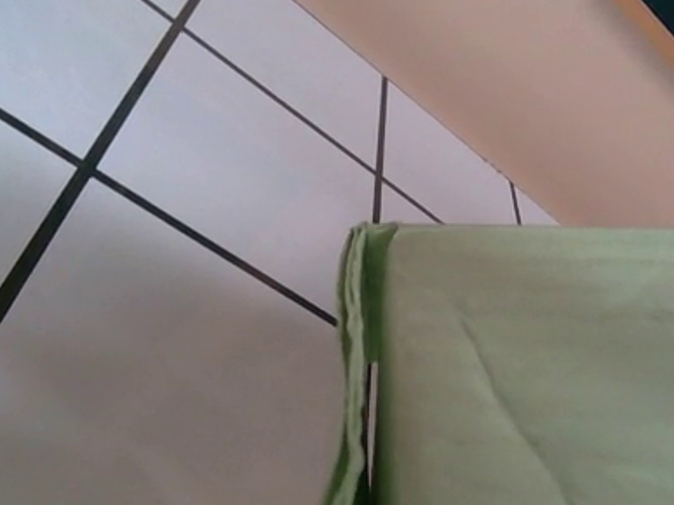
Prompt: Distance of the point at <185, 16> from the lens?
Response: 27.6cm

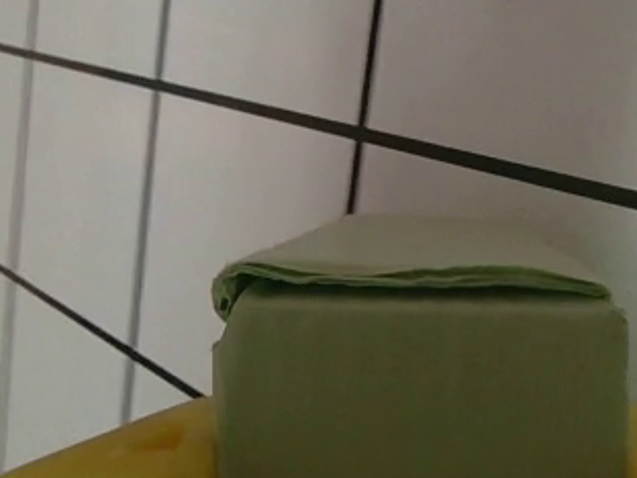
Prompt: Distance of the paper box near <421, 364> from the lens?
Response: 7.2cm

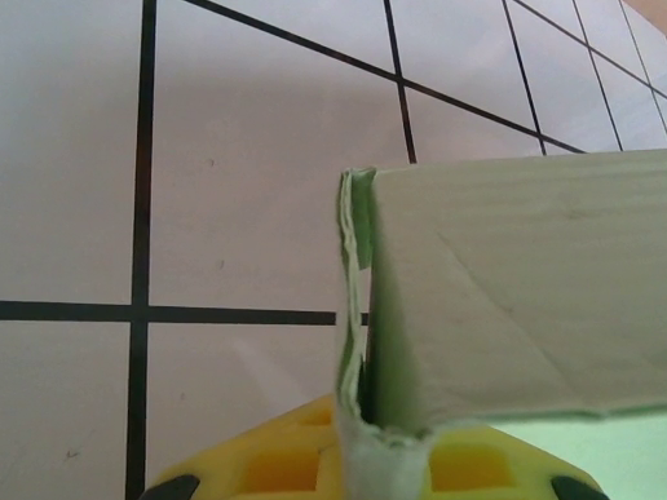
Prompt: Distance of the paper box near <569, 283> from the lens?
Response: 7.0cm

